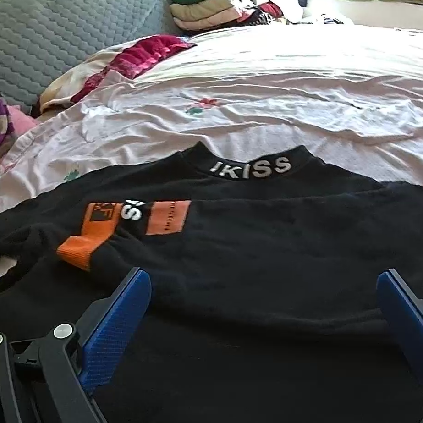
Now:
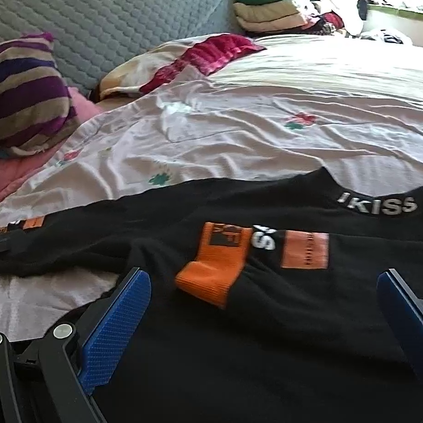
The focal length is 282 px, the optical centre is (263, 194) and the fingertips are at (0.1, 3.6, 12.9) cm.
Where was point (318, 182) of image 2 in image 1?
[193, 156]
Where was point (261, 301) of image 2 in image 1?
[117, 263]
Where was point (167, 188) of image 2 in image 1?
[72, 181]
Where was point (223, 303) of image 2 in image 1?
[88, 266]
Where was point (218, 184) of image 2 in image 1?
[110, 170]
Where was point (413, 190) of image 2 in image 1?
[288, 151]
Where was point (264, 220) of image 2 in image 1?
[140, 195]
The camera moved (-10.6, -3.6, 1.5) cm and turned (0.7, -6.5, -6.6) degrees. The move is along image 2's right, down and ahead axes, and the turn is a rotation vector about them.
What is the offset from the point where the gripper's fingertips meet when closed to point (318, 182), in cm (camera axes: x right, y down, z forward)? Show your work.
In image 1: (193, 156)
Lens distortion: small
Without the rotation = (193, 156) rotated by (-0.7, 6.5, 6.6) degrees = (231, 154)
Shift in x = 231 - 318 = -87 px
Pixels from centre = 231 - 263 = -32 px
Depth = (focal length × move right - pixels from centre × move ahead) / shift = (282 × (-10.6) - (-32) × 1.5) / (-87) = (-2989.2 - (-48)) / (-87) = -2941.2 / (-87) = 33.8 cm
Right of the camera = (x - centre x) × depth / focal length = (318 - 263) × 33.8 / 282 = 6.6 cm
Down from the camera = (y - centre y) × depth / focal length = (182 - 194) × 33.8 / 282 = -1.4 cm
From the fingertips = (right, down, depth) - fingertips = (6.6, -1.4, 33.8) - (0.1, 3.6, 12.9) = (6.5, -5.0, 20.9) cm
If I closed now, would that point be between the fingertips? no
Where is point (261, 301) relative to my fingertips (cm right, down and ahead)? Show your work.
In image 1: (117, 263)
Lens distortion: too large to triangulate
Depth by eye ≈ 20.8 cm
Right of the camera ≈ -0.1 cm
Down from the camera ≈ 8.3 cm
From the fingertips = (right, down, depth) - fingertips = (-0.1, 8.3, 20.8) - (0.1, 3.6, 12.9) = (-0.2, 4.7, 7.9) cm
If I closed now, would that point be between the fingertips? no
